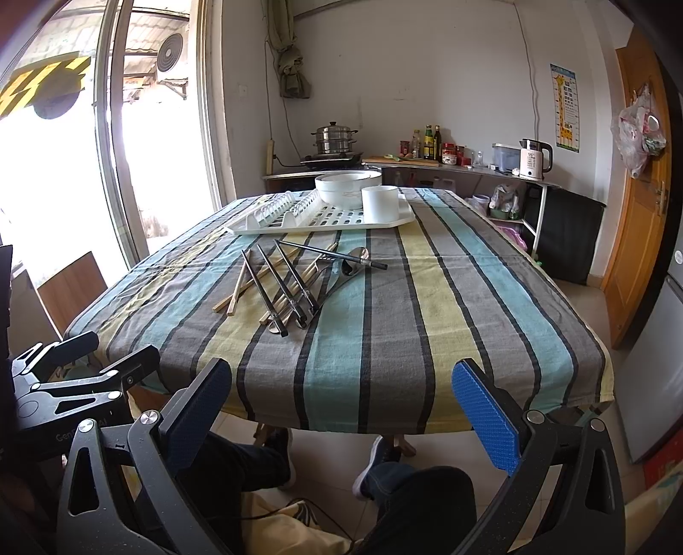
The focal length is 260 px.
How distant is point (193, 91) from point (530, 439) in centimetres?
175.4

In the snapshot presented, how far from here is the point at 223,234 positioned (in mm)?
522

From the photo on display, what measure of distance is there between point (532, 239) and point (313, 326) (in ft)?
5.47

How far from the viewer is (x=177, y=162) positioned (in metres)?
1.39

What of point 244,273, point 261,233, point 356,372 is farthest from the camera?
point 261,233

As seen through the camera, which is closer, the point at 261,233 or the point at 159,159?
the point at 261,233

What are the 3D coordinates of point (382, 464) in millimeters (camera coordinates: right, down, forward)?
(110, 456, 555)

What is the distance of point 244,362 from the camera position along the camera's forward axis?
0.21m

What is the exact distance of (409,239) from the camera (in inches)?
16.60

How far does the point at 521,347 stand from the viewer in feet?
0.64

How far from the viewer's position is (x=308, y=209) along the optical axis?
1.840 feet

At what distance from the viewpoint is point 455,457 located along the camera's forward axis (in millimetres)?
673

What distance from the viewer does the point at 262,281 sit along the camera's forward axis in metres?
0.33

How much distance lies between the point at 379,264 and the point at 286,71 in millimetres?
1913

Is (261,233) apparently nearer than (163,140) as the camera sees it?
Yes

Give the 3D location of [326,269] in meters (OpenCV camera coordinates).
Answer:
(-0.017, -0.022, 0.344)

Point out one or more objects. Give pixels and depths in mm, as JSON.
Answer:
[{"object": "tabletop", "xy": [427, 342], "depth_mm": 217}]

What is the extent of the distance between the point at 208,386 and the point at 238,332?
0.535 feet
